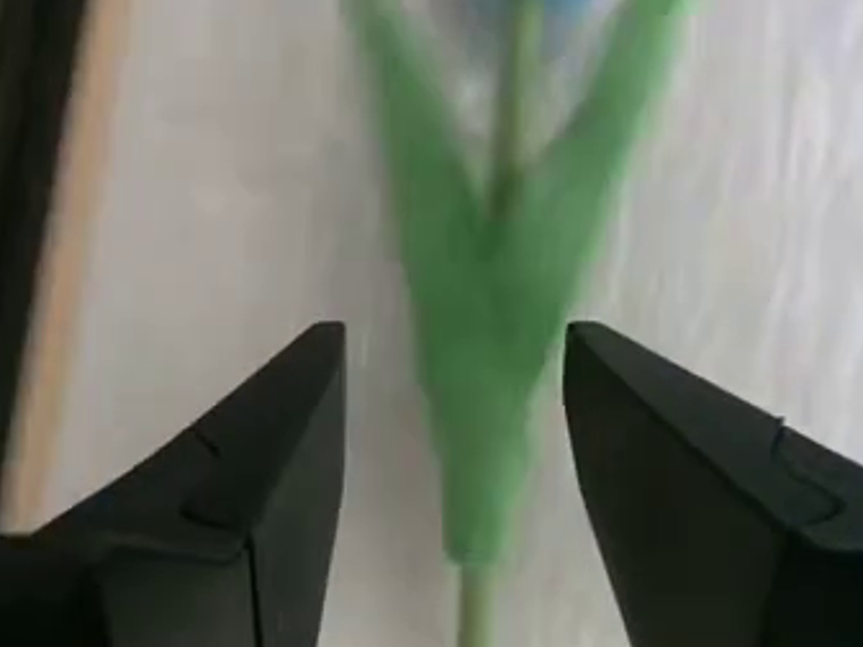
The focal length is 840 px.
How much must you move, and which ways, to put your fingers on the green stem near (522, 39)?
Right: 0.5 in / up: 1.3 in / forward: 2.2 in.
